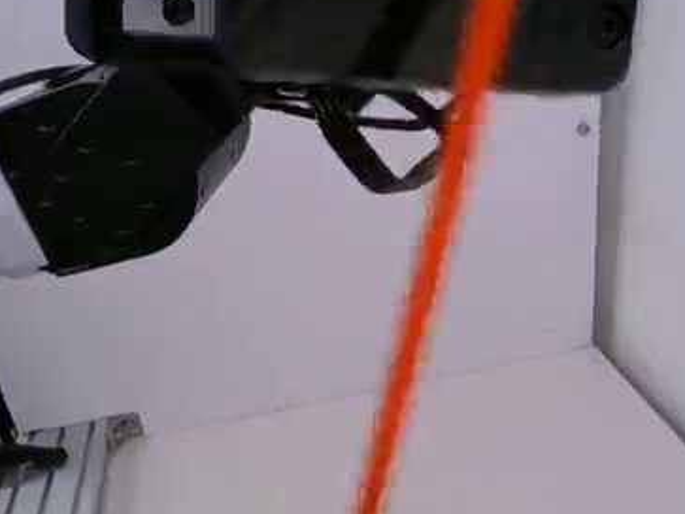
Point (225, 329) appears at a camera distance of 92 centimetres.
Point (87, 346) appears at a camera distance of 89 centimetres.
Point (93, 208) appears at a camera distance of 23 centimetres.
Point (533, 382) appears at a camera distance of 97 centimetres.
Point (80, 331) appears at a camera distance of 89 centimetres.
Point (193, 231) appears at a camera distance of 86 centimetres.
